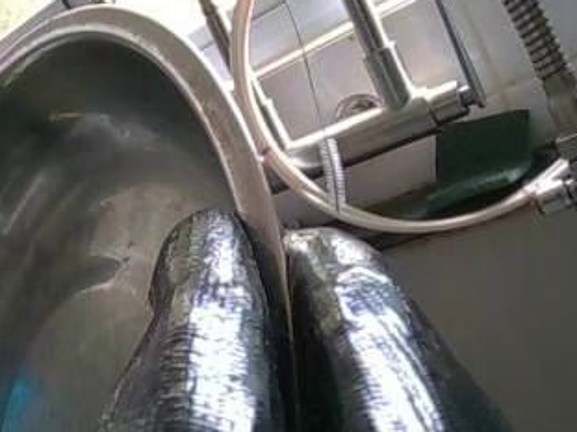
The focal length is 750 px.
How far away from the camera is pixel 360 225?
502mm

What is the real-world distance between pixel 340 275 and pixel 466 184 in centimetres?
41.9

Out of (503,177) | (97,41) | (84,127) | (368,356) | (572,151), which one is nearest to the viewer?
(368,356)

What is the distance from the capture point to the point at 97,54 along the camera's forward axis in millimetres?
158

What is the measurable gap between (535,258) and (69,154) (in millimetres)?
360

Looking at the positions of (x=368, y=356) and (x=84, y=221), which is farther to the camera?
(x=84, y=221)

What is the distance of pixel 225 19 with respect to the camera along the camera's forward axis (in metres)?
0.52

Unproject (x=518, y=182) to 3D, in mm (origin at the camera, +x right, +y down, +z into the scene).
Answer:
(142, -20, 469)

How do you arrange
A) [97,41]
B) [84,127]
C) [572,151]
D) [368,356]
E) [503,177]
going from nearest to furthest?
[368,356]
[97,41]
[84,127]
[572,151]
[503,177]

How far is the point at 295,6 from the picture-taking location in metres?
0.54

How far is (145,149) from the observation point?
6.80 inches

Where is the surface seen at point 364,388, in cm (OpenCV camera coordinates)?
(0.7, 1.5, 6.4)

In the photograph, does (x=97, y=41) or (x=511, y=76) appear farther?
(x=511, y=76)

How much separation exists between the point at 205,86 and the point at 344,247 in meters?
0.04

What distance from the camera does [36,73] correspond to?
0.18m

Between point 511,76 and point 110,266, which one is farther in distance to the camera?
point 511,76

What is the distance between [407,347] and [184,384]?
0.069 feet

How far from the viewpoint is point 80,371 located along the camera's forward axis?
0.19 metres

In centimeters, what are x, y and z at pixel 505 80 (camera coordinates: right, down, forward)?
(13.9, -8.7, 49.2)

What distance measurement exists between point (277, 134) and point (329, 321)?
0.46 metres

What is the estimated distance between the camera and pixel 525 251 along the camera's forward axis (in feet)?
1.57

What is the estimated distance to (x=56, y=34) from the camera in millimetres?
164
